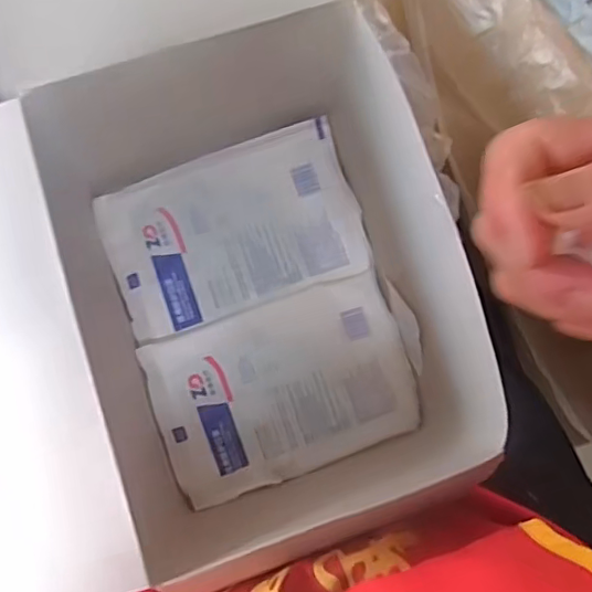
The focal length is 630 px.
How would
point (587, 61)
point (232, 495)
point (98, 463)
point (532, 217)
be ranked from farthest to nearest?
point (587, 61), point (232, 495), point (98, 463), point (532, 217)

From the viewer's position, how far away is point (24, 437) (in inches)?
13.30

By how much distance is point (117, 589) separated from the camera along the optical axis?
1.002 feet

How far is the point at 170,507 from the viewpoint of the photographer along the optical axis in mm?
470

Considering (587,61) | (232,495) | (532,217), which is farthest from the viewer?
(587,61)

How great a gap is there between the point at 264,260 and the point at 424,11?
0.365 m

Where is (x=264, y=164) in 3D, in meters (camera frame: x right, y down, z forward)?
(-0.025, -0.103, 0.490)

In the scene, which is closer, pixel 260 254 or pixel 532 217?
pixel 532 217

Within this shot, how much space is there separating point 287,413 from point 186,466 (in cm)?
8.5

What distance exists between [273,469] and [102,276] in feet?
0.643

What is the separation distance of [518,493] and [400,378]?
11.6 cm

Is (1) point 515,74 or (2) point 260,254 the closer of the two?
(2) point 260,254

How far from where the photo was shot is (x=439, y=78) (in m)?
0.694

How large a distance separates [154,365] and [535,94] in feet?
1.444

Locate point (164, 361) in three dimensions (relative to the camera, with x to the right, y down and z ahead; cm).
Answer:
(-9.7, 4.8, 46.1)

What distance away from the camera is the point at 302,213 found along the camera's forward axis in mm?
495

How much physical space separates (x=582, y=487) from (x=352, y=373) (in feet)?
0.637

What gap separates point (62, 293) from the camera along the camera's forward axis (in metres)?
0.321

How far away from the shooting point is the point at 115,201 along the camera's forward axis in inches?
19.03

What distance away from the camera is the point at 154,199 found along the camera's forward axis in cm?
48.5

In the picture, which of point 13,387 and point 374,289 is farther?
point 374,289

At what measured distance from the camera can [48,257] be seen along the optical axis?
1.063 ft

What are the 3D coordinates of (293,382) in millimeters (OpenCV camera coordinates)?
(-2, 66, 474)
